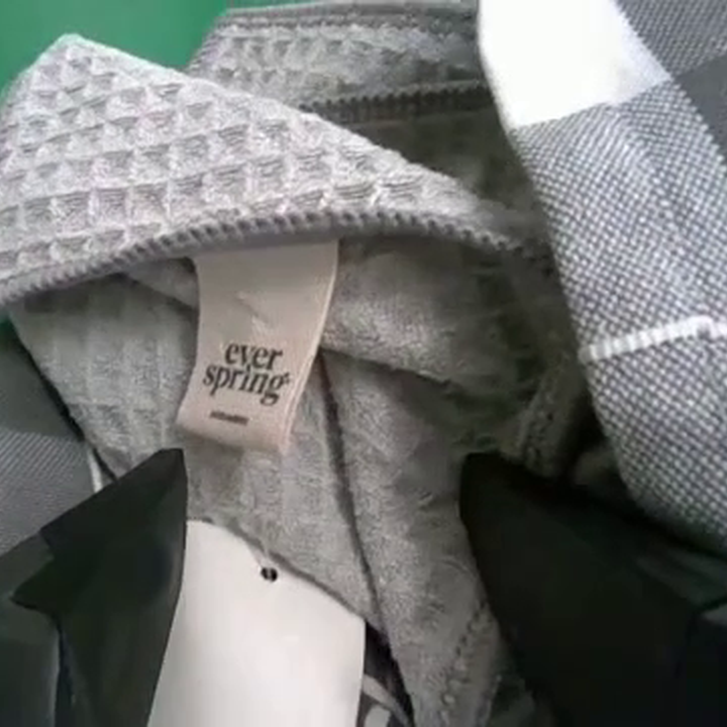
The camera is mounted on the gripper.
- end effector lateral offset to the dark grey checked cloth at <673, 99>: 4 centimeters right
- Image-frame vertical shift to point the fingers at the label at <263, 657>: down
